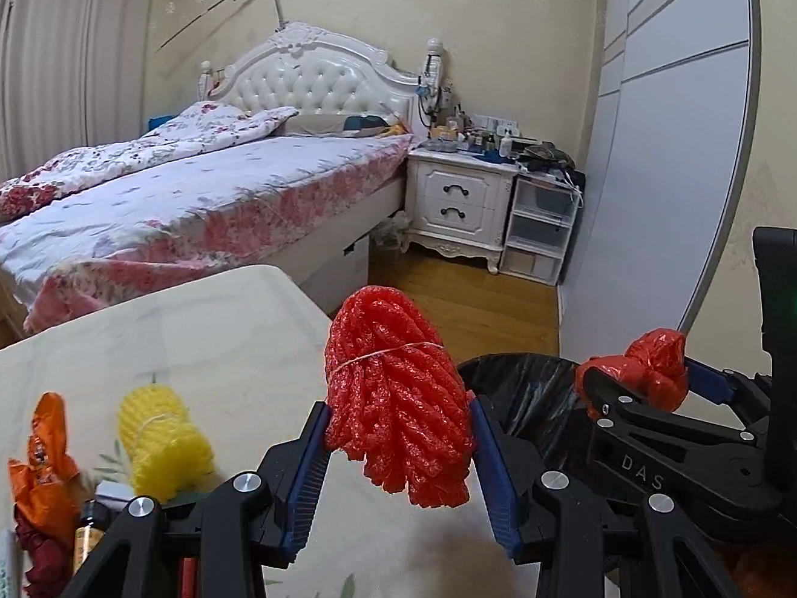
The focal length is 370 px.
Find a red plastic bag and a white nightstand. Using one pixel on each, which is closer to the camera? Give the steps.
Red plastic bag: pixel (652, 366), depth ≈ 17.7 cm
White nightstand: pixel (456, 200), depth ≈ 175.2 cm
Depths: 17.7 < 175.2
Closer: red plastic bag
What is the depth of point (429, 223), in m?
1.851
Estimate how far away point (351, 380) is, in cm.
11.6
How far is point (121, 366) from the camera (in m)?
0.258
